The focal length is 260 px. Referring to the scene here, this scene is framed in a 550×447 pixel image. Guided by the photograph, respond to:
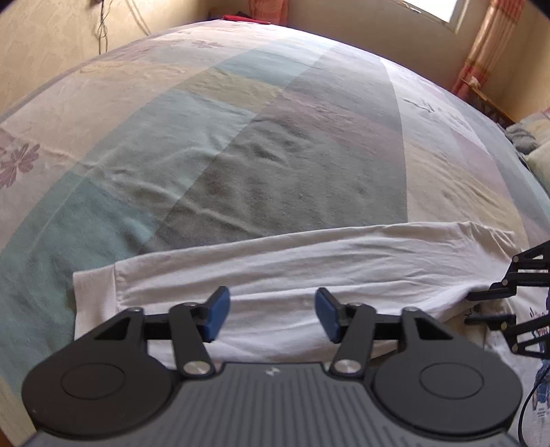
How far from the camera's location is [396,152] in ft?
1.203

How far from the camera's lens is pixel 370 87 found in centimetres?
55.1

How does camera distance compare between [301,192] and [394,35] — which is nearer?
[301,192]

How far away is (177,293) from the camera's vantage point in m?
0.188

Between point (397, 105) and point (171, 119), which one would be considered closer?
point (171, 119)

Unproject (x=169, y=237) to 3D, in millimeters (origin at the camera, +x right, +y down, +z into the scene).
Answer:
(-92, 6, 217)

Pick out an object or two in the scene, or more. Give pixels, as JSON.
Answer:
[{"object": "orange curtain", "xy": [481, 52]}]

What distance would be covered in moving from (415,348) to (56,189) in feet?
1.159

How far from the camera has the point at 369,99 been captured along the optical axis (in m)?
0.489

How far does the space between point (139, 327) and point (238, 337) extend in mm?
112

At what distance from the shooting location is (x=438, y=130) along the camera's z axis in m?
0.490

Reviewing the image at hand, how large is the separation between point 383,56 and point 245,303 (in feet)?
7.853

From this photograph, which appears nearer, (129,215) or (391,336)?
(391,336)

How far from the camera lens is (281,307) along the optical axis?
19.4cm

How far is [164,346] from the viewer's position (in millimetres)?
151

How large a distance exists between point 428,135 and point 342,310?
1.708ft

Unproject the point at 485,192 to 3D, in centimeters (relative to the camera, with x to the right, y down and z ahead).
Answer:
(43.5, -7.8, 37.8)

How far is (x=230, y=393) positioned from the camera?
0.052 meters
